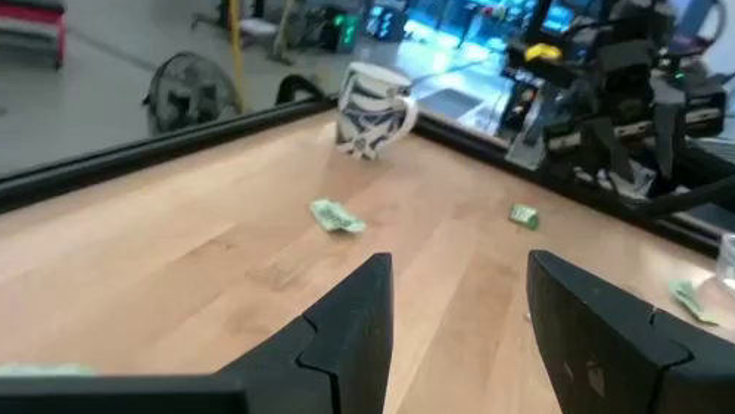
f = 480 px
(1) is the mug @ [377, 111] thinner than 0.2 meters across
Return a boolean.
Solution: true
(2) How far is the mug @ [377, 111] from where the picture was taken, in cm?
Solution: 58.1 centimeters
